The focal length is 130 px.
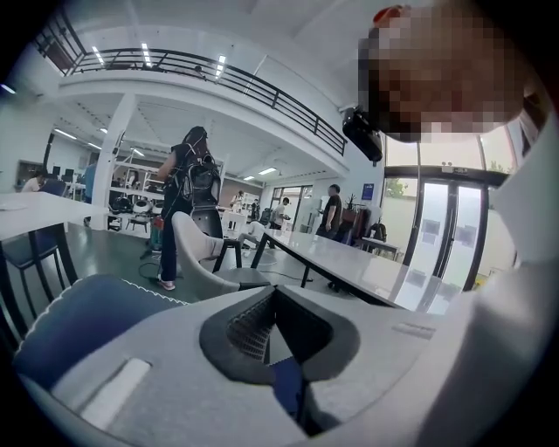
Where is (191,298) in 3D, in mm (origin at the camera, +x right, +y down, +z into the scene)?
(-758, 674, 942)

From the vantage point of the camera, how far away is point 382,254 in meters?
2.411

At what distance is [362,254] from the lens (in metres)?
0.752

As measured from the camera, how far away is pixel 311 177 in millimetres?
4759

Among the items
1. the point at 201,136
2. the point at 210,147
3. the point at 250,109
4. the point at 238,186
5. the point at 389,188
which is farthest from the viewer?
the point at 238,186

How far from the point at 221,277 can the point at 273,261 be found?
1.736m

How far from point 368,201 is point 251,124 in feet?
10.603

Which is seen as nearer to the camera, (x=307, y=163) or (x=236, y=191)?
(x=307, y=163)

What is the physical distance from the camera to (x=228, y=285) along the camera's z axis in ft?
1.209

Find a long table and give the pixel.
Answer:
(349, 261)

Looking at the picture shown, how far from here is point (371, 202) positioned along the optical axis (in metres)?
2.924

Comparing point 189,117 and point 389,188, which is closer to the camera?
point 189,117

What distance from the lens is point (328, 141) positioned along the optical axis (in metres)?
3.350

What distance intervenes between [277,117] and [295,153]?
3.292 feet

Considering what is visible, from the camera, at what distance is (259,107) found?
1.972m

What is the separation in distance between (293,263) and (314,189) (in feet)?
10.364

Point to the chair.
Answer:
(79, 319)

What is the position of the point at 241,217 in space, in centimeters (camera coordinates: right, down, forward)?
(-137.4, -16.0, 487.9)

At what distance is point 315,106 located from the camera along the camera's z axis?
295.4 cm
